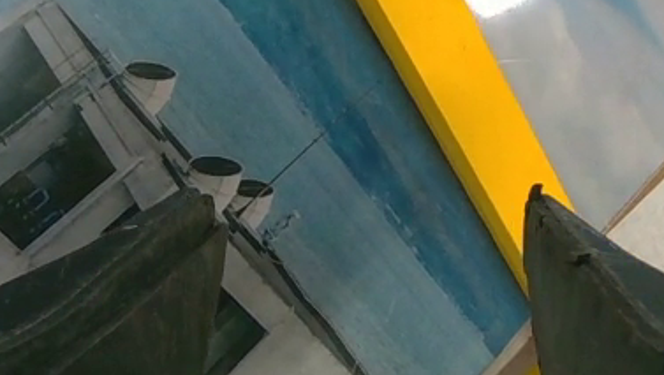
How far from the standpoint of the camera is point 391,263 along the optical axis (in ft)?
0.66

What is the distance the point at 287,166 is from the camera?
18.6cm

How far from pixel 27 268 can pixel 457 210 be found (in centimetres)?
10.7

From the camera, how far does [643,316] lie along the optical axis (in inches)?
3.28

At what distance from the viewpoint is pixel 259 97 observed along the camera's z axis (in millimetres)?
181

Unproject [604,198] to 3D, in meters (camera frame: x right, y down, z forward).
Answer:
(0.084, 0.003, 0.230)

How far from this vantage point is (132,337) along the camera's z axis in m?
0.10

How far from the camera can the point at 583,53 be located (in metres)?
0.22

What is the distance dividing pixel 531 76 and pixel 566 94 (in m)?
0.01

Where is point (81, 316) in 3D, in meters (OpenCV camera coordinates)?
(-0.028, 0.014, 0.090)

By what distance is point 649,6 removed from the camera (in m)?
0.23

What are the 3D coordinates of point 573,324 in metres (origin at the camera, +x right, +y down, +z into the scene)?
(0.033, 0.019, 0.104)

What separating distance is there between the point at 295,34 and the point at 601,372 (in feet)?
0.38

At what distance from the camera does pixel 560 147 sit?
0.22 meters

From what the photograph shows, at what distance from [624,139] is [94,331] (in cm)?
18.7

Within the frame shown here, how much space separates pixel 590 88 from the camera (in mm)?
225
